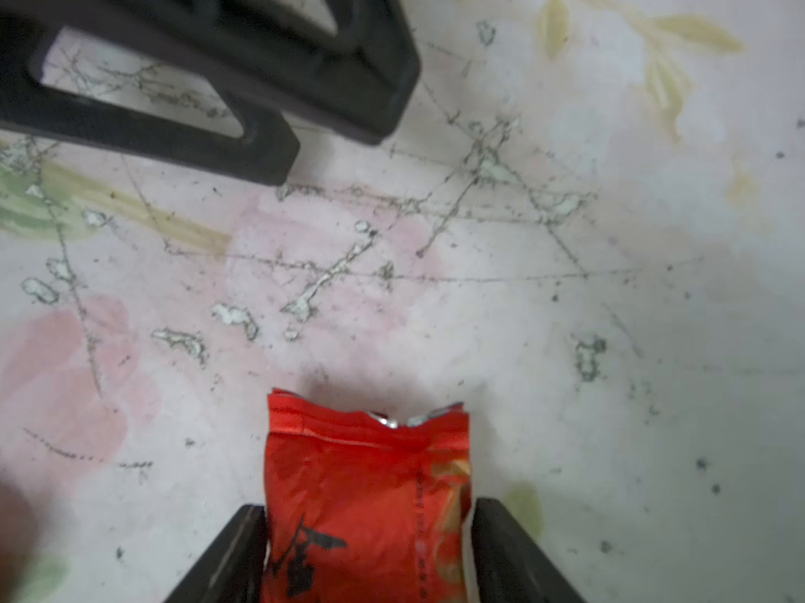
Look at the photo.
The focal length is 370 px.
| fingertip offset to the red tea bag at <366, 480> | left 0.0 centimetres; up 1.7 centimetres; back 0.2 centimetres |
